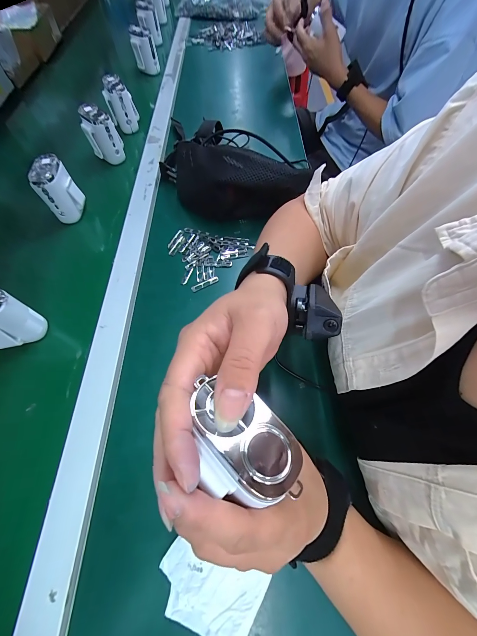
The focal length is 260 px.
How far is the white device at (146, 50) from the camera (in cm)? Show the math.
Opposite edges: (137, 26), (152, 75)
Actual size ~ 14.4 cm
Size in the image = sqrt((152 - 137)**2 + (75 - 26)**2) = 51 px
Distance = focal length * actual size / size in the image = 260 * 14.4 / 51 = 73.4 cm
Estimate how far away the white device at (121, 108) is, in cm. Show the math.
Opposite edges: (107, 74), (132, 134)
Actual size ~ 14.0 cm
Size in the image = sqrt((132 - 107)**2 + (134 - 74)**2) = 65 px
Distance = focal length * actual size / size in the image = 260 * 14.0 / 65 = 56.0 cm
